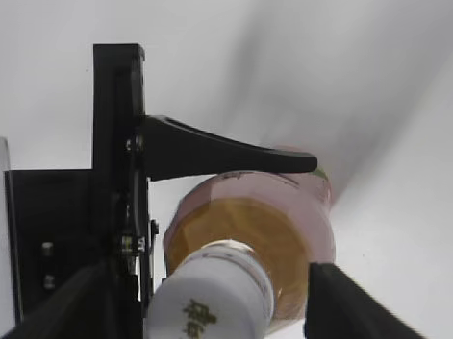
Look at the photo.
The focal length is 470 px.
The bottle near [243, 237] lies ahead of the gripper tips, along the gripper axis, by 3 cm.
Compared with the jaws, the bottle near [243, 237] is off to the right.
